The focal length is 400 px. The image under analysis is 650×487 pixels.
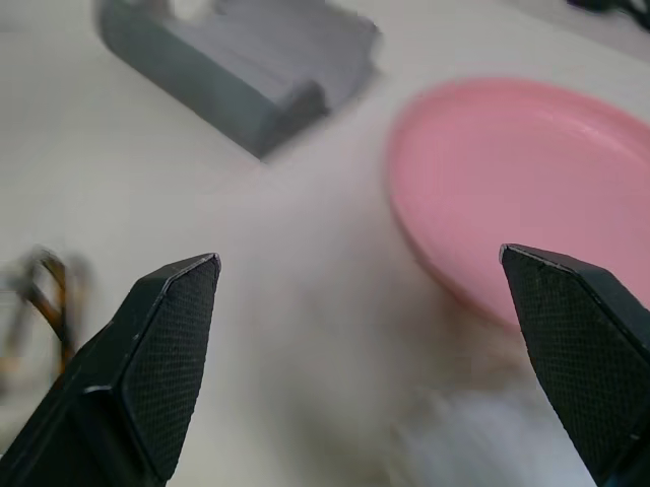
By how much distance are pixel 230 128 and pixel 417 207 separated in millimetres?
120

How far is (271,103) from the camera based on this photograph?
0.224 metres

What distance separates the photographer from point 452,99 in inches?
10.44

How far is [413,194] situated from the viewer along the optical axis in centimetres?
22.2

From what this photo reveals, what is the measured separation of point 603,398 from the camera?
0.214 ft

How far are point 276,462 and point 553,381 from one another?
0.100m

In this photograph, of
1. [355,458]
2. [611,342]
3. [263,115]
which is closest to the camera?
[611,342]

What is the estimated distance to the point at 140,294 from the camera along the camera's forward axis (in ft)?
0.232

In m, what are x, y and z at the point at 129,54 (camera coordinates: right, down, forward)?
(-0.127, -0.125, 0.264)

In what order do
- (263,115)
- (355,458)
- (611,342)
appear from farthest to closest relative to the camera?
(263,115) > (355,458) > (611,342)

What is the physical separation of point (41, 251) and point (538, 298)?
19.8 cm

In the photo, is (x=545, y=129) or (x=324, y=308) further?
(x=545, y=129)

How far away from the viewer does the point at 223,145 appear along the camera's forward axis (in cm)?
24.0

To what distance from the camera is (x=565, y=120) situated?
27.4 cm

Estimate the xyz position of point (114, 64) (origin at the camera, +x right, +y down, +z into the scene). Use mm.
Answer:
(-145, -125, 280)

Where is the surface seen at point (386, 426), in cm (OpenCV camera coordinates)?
(2.5, 7.0, 15.1)

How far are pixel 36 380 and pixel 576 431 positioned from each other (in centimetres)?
17.2

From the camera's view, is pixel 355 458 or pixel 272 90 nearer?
pixel 355 458

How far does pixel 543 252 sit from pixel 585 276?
1.8 cm

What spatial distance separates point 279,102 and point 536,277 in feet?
0.587

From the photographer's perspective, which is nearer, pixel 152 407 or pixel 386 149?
pixel 152 407

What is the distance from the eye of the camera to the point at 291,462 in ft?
0.464

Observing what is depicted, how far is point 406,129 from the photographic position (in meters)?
0.243
